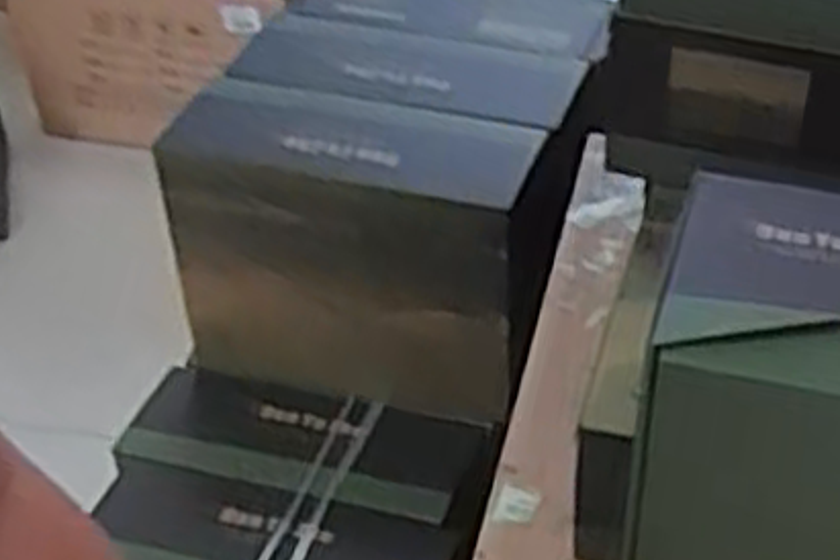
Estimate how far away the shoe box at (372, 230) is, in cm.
125.9
